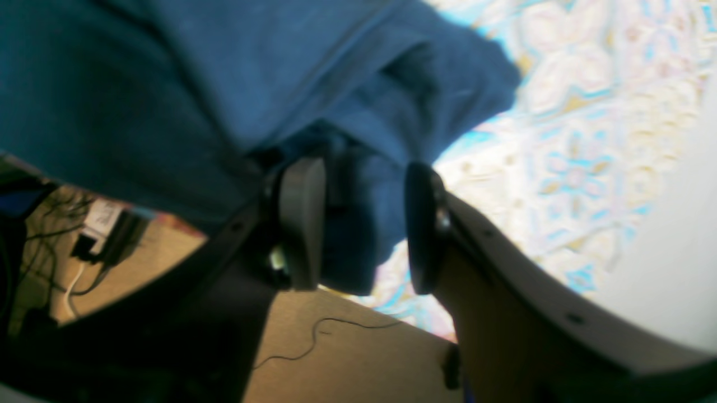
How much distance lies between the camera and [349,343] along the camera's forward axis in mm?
990

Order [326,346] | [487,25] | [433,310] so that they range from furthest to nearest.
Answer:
1. [326,346]
2. [433,310]
3. [487,25]

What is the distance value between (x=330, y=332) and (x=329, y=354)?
8.0 centimetres

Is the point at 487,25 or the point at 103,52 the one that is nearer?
the point at 103,52

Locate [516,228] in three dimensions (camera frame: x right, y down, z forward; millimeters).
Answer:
(119, 20, 231)

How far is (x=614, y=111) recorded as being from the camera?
22.8 centimetres

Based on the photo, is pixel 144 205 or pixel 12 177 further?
pixel 12 177

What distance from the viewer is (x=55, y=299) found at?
2.660 ft

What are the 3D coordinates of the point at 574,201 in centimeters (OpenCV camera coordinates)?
(16.8, 0.0, 23.9)

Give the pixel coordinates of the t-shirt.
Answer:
(195,83)

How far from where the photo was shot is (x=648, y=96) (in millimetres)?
232

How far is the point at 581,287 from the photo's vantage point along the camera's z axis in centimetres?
26.2

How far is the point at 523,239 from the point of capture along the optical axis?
9.24 inches

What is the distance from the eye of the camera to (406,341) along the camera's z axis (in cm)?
103.2

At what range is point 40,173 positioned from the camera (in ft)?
0.511

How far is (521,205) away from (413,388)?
108.4cm

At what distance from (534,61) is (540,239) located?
0.130 m

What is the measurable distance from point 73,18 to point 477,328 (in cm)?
21.2
